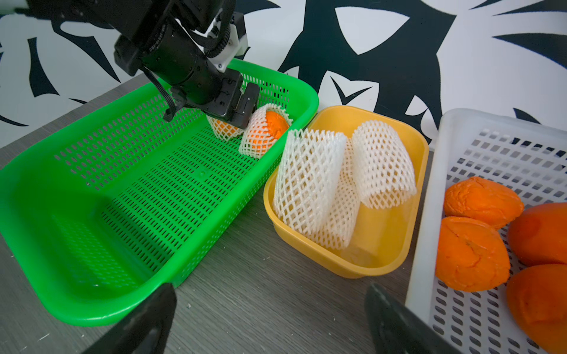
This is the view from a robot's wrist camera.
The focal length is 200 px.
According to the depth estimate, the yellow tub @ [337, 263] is 19.0 cm from the camera.
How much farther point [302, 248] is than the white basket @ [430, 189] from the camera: 5.0 cm.
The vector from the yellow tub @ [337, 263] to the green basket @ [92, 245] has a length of 28.1 cm.
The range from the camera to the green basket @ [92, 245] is 23.6 cm.
